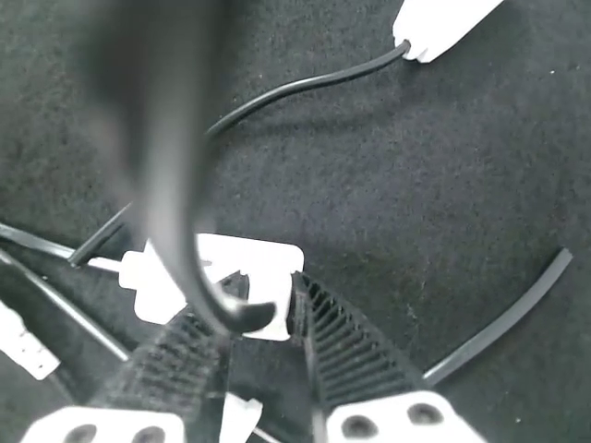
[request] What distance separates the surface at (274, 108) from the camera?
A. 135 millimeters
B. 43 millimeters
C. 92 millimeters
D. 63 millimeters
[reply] A. 135 millimeters
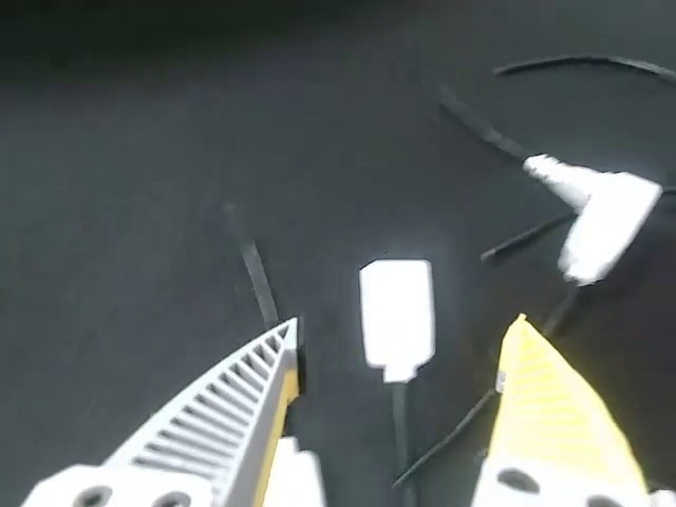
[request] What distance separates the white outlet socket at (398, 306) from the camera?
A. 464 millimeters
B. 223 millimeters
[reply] B. 223 millimeters
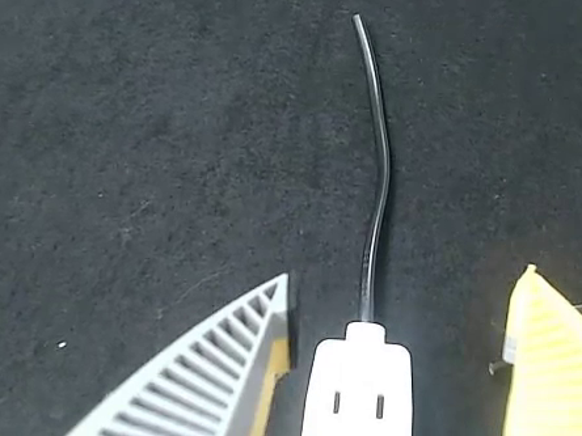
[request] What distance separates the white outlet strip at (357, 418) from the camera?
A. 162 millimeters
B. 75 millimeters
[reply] A. 162 millimeters
